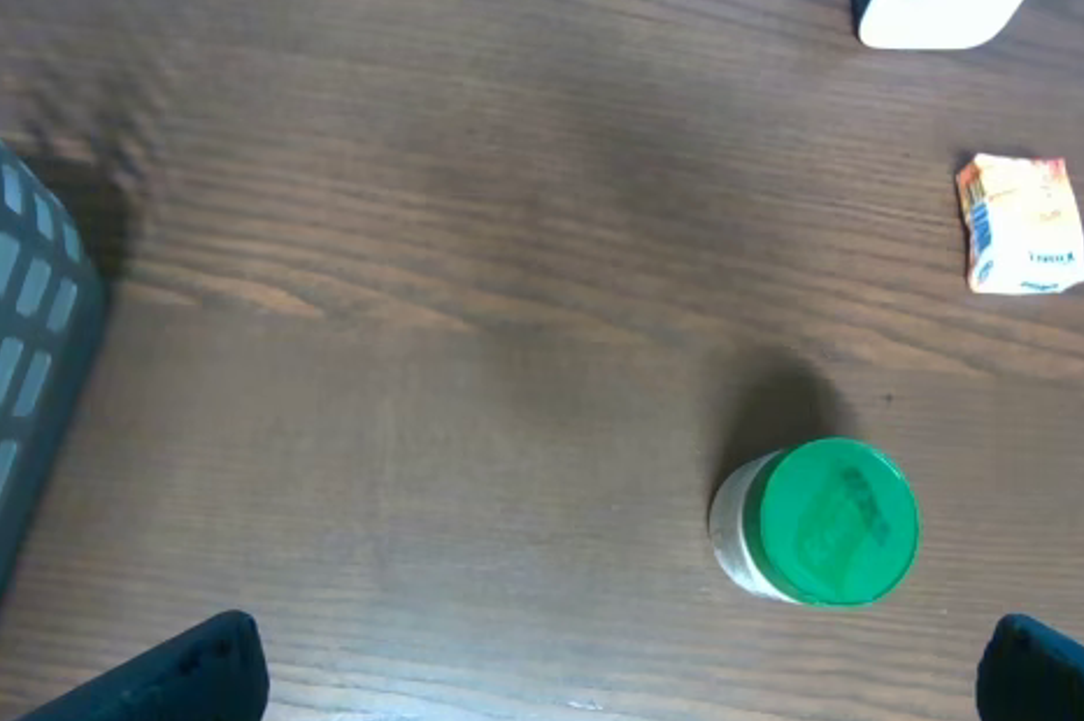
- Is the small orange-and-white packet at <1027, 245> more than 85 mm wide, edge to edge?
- No
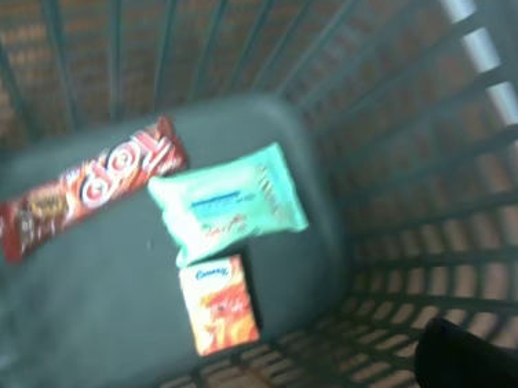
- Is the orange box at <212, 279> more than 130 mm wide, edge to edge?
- No
